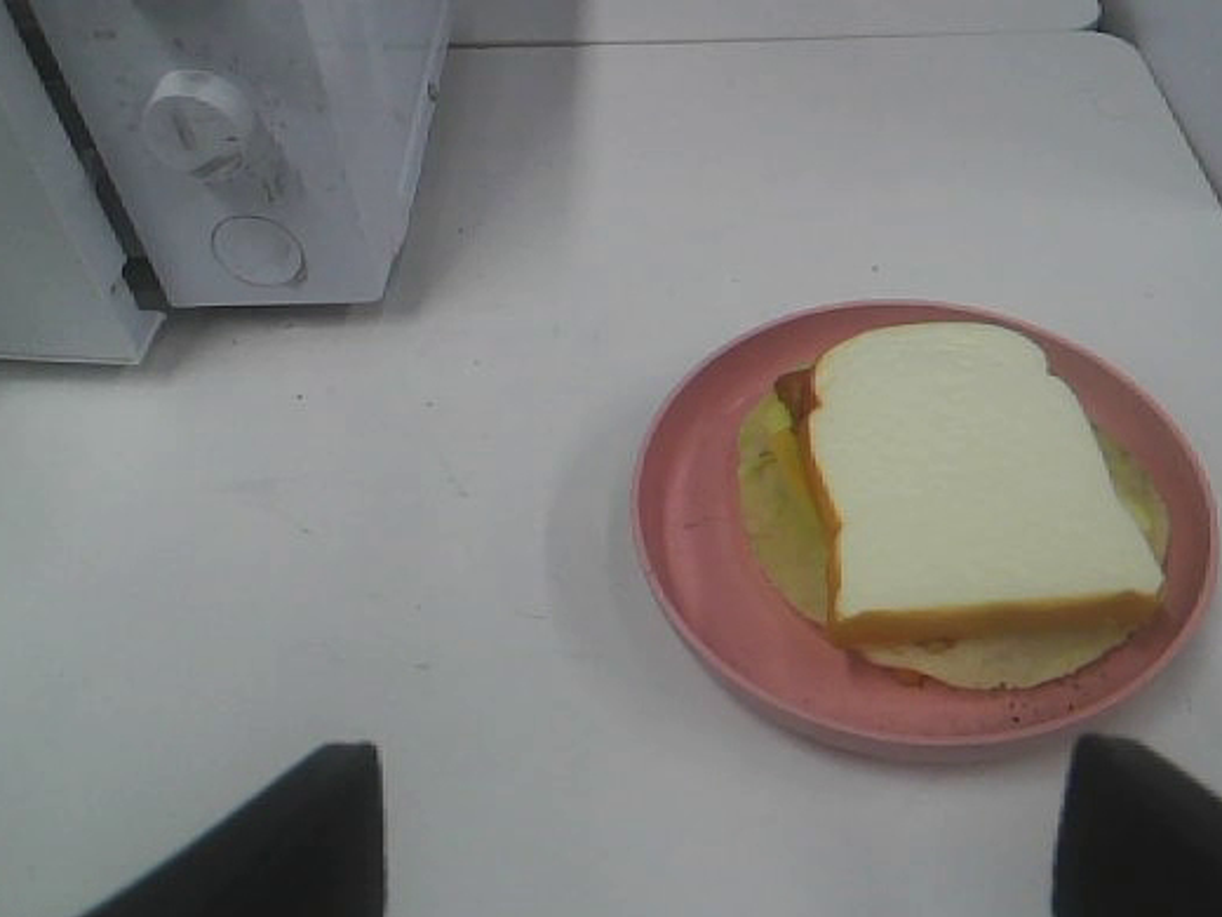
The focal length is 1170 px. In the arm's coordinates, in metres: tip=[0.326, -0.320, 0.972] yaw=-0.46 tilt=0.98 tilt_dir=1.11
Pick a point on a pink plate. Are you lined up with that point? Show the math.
Pink plate: at (771, 657)
Going straight down, the gripper lands: below the image
Offset right in the image ≈ 0.025 m
Offset up in the image ≈ 0.155 m
Image right, in the arm's axes = (cos(yaw), sin(yaw)) = (cos(-0.46), sin(-0.46)) = (0.896, -0.444)
Image up, in the arm's axes = (-sin(yaw), cos(yaw)) = (0.444, 0.896)
Move = offset right * image right + offset up * image up = 0.025 * (0.896, -0.444) + 0.155 * (0.444, 0.896) = (0.091, 0.128) m
Target = tip + move = (0.326, -0.320) + (0.091, 0.128) = (0.417, -0.192) m
Length of the move = sqrt(0.091^2 + 0.128^2) = 0.157 m
Lined up (within 0.02 m)? 0.157 >= 0.02, so no
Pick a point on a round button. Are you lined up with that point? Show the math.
Round button: at (254, 248)
Going straight down, the gripper lands: below the image
Offset right in the image ≈ -0.184 m
Offset up in the image ≈ 0.333 m
Image right, in the arm's axes = (cos(yaw), sin(yaw)) = (cos(-0.46), sin(-0.46)) = (0.896, -0.444)
Image up, in the arm's axes = (-sin(yaw), cos(yaw)) = (0.444, 0.896)
Move = offset right * image right + offset up * image up = -0.184 * (0.896, -0.444) + 0.333 * (0.444, 0.896) = (-0.017, 0.380) m
Target = tip + move = (0.326, -0.320) + (-0.017, 0.380) = (0.309, 0.060) m
Length of the move = sqrt((-0.017)^2 + 0.380^2) = 0.380 m
Lined up (within 0.02 m)? 0.380 >= 0.02, so no
